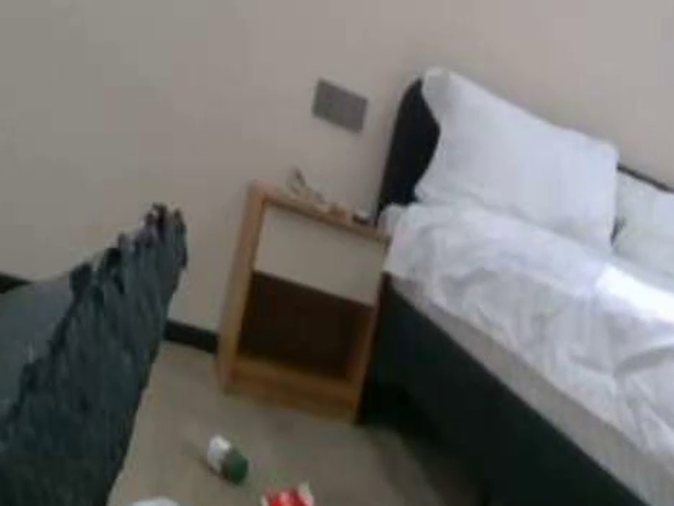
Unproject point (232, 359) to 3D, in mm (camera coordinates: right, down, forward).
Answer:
(-286, 225, 2034)

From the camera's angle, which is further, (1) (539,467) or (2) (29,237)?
(2) (29,237)

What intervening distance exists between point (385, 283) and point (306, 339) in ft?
0.882

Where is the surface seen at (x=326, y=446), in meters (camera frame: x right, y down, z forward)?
(-0.022, 0.386, 1.898)

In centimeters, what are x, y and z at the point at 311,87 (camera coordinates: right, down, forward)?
(-7.4, -40.3, 229.3)

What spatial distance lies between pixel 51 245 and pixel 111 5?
22.06 inches

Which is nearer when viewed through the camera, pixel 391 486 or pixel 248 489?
pixel 248 489

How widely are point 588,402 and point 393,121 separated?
1.387m

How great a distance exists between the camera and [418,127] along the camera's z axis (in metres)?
2.259

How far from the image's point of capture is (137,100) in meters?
2.177

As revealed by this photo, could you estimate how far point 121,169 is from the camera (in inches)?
86.44

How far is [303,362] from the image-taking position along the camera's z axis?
7.018ft

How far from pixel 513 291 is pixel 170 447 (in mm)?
802

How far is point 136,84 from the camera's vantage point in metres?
2.171

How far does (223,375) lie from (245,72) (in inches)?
27.89

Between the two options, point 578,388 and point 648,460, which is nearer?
point 648,460

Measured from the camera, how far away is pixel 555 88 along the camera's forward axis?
248.9 cm

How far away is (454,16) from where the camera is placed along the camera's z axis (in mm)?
2364

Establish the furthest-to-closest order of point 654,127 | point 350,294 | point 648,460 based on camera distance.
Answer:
point 654,127, point 350,294, point 648,460

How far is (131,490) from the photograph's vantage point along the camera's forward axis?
138.6 centimetres

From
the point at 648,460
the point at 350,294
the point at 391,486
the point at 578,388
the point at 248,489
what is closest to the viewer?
the point at 648,460

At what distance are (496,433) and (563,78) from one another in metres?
1.399

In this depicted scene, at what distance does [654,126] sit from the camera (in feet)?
8.549
